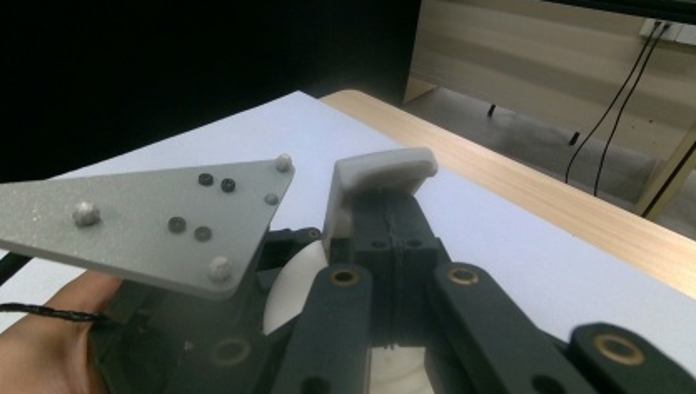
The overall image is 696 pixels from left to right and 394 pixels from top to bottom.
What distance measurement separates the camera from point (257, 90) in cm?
85.5

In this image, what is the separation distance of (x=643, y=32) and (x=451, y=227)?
3.709ft

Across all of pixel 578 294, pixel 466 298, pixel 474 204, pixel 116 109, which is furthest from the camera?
pixel 116 109

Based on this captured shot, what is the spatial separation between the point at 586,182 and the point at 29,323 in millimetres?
1668

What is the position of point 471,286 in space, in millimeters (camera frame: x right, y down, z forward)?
(23, 17, 67)

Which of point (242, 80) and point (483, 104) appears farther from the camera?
point (483, 104)

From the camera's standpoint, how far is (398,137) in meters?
0.475

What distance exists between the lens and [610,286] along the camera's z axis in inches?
10.53

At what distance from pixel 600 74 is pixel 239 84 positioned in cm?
109.4

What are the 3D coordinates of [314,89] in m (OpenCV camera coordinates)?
(-0.092, -0.296, 0.996)

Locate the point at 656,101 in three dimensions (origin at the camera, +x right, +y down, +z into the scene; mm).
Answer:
(920, -286, 1072)

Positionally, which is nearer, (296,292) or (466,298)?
(466,298)

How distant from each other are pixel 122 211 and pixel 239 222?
0.030 meters

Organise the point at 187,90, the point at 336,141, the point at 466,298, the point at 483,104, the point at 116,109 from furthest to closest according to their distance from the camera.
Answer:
the point at 483,104
the point at 187,90
the point at 116,109
the point at 336,141
the point at 466,298

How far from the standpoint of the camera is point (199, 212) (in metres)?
0.103

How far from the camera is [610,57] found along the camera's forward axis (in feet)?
3.596

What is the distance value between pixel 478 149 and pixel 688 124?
1030 mm

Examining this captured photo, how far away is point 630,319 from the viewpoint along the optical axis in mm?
247

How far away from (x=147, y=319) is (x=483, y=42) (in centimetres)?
147.7

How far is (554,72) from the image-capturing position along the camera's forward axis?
122.0cm

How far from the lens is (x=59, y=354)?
0.122 metres

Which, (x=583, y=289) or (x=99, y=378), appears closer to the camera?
(x=99, y=378)

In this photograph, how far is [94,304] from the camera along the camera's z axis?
132 millimetres
